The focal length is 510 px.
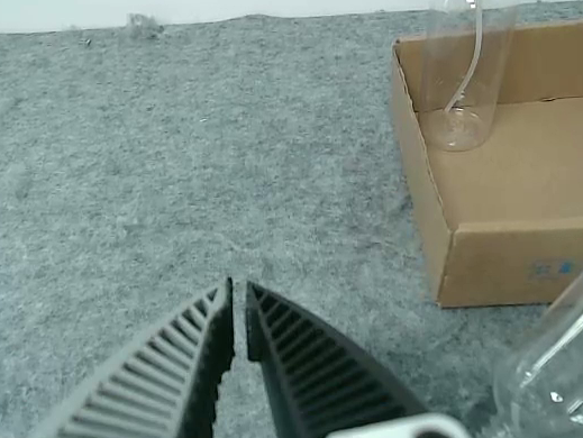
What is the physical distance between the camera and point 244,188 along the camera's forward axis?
37.5 cm

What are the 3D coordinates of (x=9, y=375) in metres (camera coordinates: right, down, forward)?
(-0.162, 0.090, 0.294)

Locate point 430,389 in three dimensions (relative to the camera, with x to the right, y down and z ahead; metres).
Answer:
(0.073, 0.089, 0.269)

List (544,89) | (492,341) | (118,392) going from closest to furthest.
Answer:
1. (118,392)
2. (492,341)
3. (544,89)

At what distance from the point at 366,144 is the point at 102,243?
207 millimetres

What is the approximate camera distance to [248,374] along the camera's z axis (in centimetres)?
28.0

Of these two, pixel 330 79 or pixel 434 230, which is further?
pixel 330 79

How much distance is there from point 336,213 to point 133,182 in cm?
15.9

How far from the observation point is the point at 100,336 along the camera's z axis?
30.3 cm

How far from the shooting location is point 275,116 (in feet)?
1.40

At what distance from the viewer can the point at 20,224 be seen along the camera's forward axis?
1.214 ft

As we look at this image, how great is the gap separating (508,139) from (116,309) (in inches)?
12.03

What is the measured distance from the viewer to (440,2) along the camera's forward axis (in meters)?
0.32

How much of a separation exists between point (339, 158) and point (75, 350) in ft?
0.73

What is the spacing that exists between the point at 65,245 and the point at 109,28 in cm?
31.1

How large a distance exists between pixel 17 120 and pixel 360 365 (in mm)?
456

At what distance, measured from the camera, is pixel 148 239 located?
1.140 feet

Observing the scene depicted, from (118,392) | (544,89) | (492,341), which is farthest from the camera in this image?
(544,89)

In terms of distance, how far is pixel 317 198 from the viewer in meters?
0.36

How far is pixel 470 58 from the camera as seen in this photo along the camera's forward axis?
1.092 ft

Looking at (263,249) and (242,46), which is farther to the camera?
(242,46)

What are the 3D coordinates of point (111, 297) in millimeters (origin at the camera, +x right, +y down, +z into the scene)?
(-113, 49, 320)

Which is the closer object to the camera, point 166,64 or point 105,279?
point 105,279
